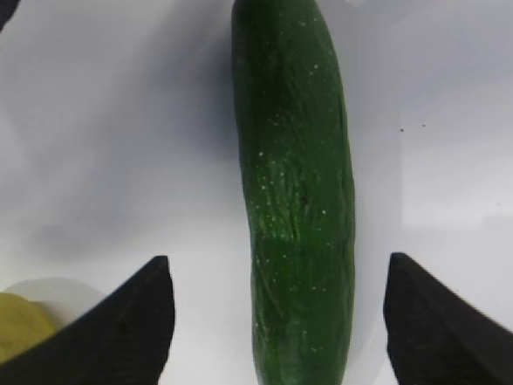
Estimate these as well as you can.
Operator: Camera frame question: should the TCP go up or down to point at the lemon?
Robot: down
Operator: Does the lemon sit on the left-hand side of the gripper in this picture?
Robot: yes
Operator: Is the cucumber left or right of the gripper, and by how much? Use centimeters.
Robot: right: 0.8 centimetres
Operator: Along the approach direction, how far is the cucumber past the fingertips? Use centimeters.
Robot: 3.9 centimetres
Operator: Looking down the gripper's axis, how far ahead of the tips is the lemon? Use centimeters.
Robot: 3.7 centimetres
